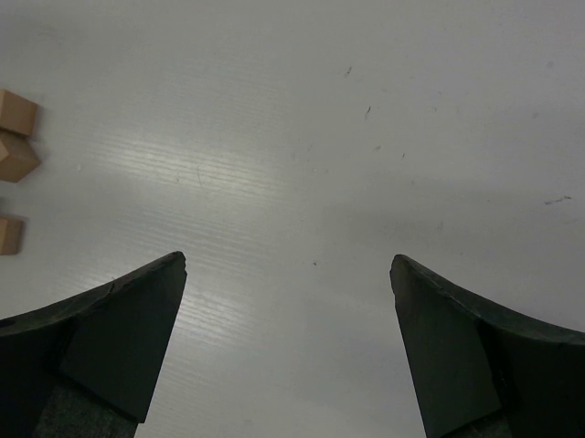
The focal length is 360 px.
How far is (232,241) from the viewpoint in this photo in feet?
0.91

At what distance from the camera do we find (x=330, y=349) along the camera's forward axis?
263 mm

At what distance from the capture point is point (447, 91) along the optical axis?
10.47 inches

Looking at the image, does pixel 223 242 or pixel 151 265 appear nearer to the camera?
pixel 151 265

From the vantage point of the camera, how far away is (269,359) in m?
0.27

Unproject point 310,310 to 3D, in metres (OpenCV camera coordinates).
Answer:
(0.008, 0.070, 0.267)

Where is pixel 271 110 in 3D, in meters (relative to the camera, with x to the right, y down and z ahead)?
(-0.023, -0.083, 0.282)

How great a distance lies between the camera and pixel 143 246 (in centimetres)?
28.7

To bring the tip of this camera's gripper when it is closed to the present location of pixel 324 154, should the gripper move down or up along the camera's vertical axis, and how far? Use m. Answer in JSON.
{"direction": "up", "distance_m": 0.066}

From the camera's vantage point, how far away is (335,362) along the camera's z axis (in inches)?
10.32

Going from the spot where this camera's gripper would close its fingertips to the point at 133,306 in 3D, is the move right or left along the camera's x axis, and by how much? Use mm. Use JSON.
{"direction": "left", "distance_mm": 44}

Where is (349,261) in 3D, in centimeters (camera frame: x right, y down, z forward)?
(3.7, 3.3, 26.6)

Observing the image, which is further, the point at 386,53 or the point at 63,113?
the point at 63,113

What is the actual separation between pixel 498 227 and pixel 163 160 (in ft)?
0.85

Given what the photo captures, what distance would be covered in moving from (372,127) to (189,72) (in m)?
0.15

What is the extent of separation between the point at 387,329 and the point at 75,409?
8.52 inches

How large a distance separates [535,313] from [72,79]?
0.41 m

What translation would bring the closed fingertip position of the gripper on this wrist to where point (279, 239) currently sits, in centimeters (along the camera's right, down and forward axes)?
(-1.0, -0.1, 12.4)

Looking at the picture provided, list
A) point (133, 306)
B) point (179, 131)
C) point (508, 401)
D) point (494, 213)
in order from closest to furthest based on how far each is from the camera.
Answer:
1. point (508, 401)
2. point (133, 306)
3. point (494, 213)
4. point (179, 131)

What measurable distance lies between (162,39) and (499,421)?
1.094ft

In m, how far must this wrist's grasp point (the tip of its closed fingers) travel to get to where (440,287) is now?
0.07

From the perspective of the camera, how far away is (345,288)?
0.869ft

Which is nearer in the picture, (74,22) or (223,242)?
(223,242)

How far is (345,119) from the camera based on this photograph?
10.78 inches

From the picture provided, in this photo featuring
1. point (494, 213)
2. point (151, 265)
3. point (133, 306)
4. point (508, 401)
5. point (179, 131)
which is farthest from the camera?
point (179, 131)

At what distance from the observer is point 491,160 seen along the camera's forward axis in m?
0.26

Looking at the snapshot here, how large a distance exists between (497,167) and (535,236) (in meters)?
0.06
